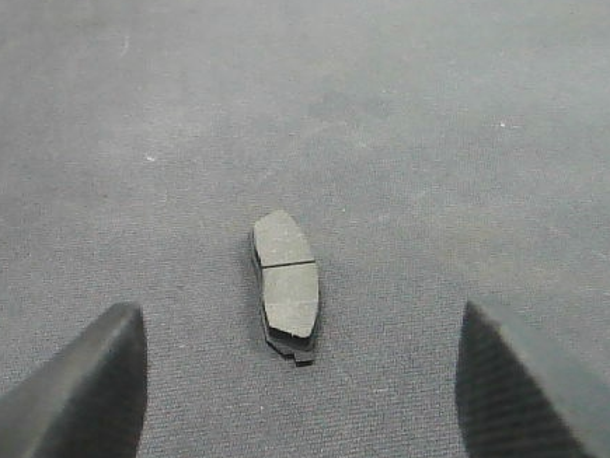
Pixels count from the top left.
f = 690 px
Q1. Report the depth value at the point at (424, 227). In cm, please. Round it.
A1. Roughly 46 centimeters from the viewpoint.

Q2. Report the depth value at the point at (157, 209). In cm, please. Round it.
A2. Roughly 46 centimeters from the viewpoint.

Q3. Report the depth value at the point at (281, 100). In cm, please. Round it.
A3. Roughly 57 centimeters from the viewpoint.

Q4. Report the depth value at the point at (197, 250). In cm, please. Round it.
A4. Roughly 44 centimeters from the viewpoint.

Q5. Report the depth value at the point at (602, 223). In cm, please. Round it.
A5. Roughly 47 centimeters from the viewpoint.

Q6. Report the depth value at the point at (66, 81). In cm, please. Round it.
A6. Roughly 58 centimeters from the viewpoint.

